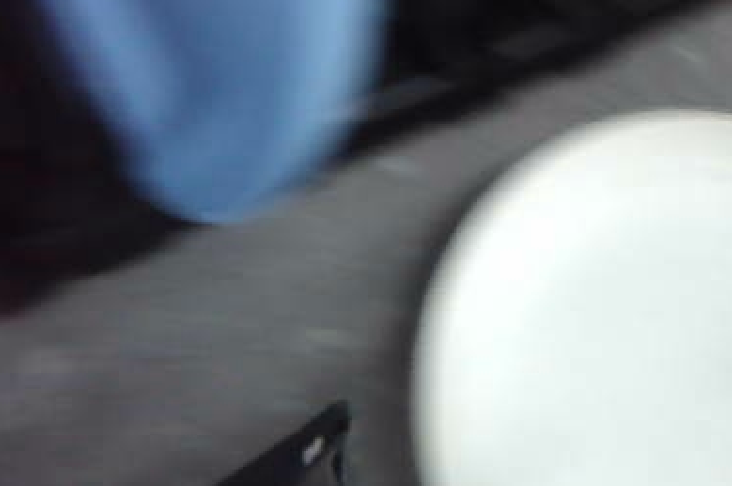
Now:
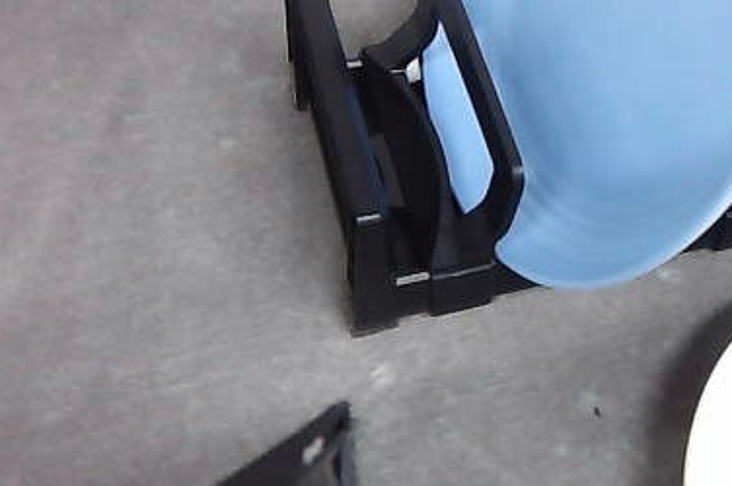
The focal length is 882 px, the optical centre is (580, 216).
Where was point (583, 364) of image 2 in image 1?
[297, 297]
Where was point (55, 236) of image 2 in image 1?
out of view
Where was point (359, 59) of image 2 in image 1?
out of view
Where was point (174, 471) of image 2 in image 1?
out of view
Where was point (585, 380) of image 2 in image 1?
[301, 315]
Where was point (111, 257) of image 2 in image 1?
out of view
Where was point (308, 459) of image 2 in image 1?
on the gripper
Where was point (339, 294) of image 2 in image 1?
out of view
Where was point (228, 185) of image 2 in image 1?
out of view
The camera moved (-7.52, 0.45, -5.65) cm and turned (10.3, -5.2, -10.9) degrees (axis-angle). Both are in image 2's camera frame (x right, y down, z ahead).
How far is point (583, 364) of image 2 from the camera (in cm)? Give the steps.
Same point in image 1: (297, 297)
Lens distortion: small
Corrected for the turn = (297, 297) rotated by (-10.3, 5.2, 10.9) degrees = (351, 408)
Shift in x = 351 - 583 = -232 px
Pixels from centre = 351 - 580 = -229 px
Depth = (focal length × move right - pixels from centre × move ahead) / shift = (882 × (-7.52) - (-229) × (-5.65)) / (-232) = (-6632.64 - 1293.85) / (-232) = -7926.49 / (-232) = 34.2 cm
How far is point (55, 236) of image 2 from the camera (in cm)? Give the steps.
Same point in image 1: out of view, so can't triangulate
Estimated depth ≈ 32.6 cm
